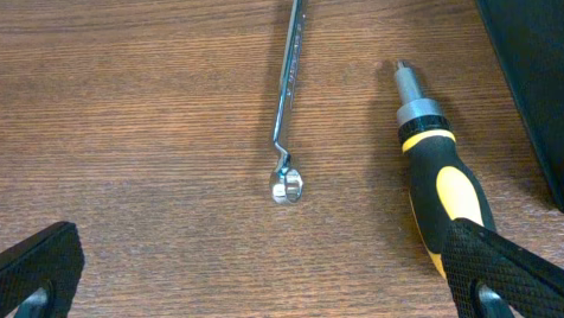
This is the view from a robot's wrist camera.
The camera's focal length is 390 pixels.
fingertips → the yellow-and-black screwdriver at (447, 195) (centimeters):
9.9
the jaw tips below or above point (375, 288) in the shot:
above
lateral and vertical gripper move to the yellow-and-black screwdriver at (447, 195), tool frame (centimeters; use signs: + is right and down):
(7.6, 3.1)
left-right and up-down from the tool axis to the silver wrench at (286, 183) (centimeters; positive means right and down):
(1.1, 4.8)
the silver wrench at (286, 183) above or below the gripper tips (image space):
above
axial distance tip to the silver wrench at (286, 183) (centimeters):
8.6
